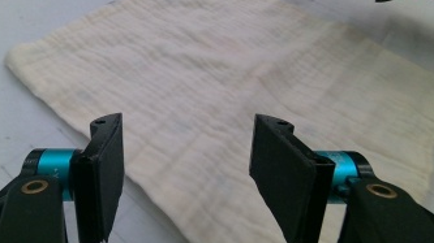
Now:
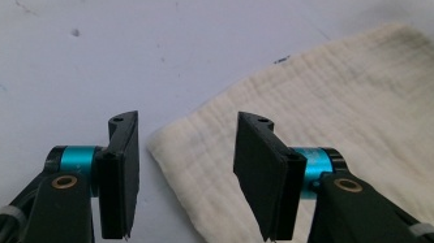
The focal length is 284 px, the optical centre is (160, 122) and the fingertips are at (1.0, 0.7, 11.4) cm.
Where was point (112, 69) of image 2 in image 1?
out of view
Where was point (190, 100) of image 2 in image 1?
[39, 34]
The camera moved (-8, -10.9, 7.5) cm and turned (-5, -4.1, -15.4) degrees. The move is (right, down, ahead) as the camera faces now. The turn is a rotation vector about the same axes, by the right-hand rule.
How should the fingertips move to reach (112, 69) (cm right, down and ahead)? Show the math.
Same point in image 1: out of view, so can't triangulate
Depth ≈ 17.3 cm
Right of the camera = (x − centre x) × depth ÷ focal length = (112 − 160) × 17.3 ÷ 284 = -2.9 cm
Down from the camera = (y − centre y) × depth ÷ focal length = (69 − 122) × 17.3 ÷ 284 = -3.2 cm
From the fingertips = (right, down, depth) − fingertips = (-2.9, -3.2, 17.3) − (1.0, 0.7, 11.4) = (-3.9, -3.9, 5.9) cm
If I closed now, would that point be between the fingertips? no
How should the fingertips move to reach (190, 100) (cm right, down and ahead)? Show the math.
Same point in image 1: (39, 34)
Lens distortion: small
Corrected for the turn = (39, 34) rotated by (5, 4.1, 15.4) degrees = (89, -18)
Shift in y = -18 − 100 = -118 px
Pixels from centre = -18 − 122 = -140 px
Depth = (focal length × move down − pixels from centre × move ahead) ÷ shift = (284 × (-10.9) − (-140) × 7.5) ÷ (-118) = (-3095.6 − (-1050)) ÷ (-118) = -2045.6 ÷ (-118) = 17.3 cm
Right of the camera = (x − centre x) × depth ÷ focal length = (190 − 160) × 17.3 ÷ 284 = 1.8 cm
Down from the camera = (y − centre y) × depth ÷ focal length = (100 − 122) × 17.3 ÷ 284 = -1.3 cm
From the fingertips = (right, down, depth) − fingertips = (1.8, -1.3, 17.3) − (1.0, 0.7, 11.4) = (0.8, -2.0, 5.9) cm
If I closed now, would that point be between the fingertips? no
